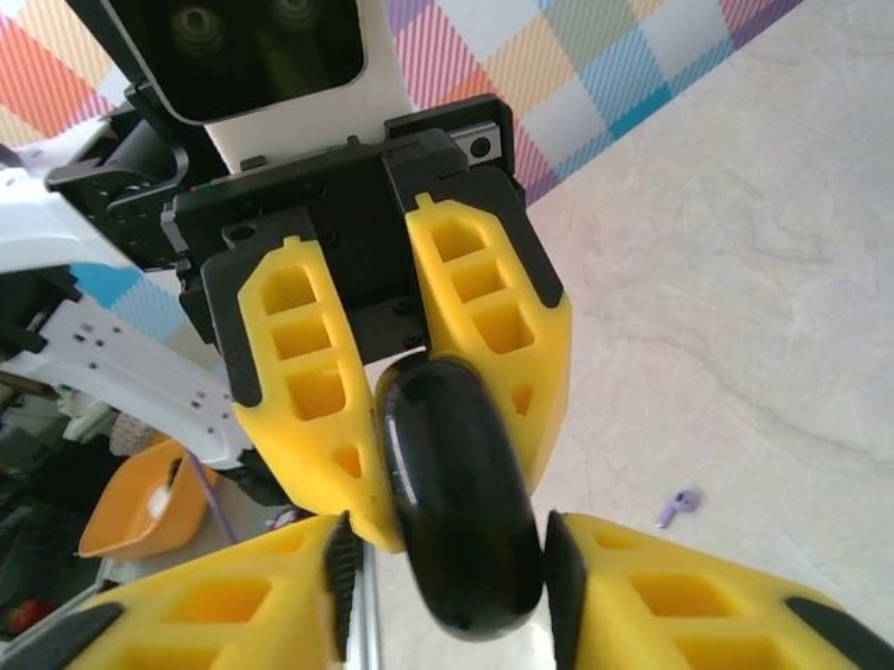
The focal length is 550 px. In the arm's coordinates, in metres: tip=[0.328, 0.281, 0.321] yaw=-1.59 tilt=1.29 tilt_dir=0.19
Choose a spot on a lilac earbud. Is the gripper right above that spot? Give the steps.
Lilac earbud: at (685, 501)
Going straight down, the gripper lands at: (449, 543)
Error right in the picture ≈ -0.016 m, ignoring height (the point only appears right of the landing spot because of the viewpoint)
Error up in the picture ≈ 0.140 m
Picture right, in the arm's axes = (cos(yaw), sin(yaw)) = (cos(-1.59), sin(-1.59)) = (-0.019, -1.000)
Picture up, in the arm's axes = (-sin(yaw), cos(yaw)) = (1.000, -0.019)
Move = error right * picture right + error up * picture up = -0.016 * (-0.019, -1.000) + 0.140 * (1.000, -0.019) = (0.140, 0.013) m
Target = tip + move = (0.328, 0.281) + (0.140, 0.013) = (0.468, 0.294) m
Length of the move = sqrt(0.140^2 + 0.013^2) = 0.141 m
Lined up (within 0.02 m)? 0.141 >= 0.02, so no
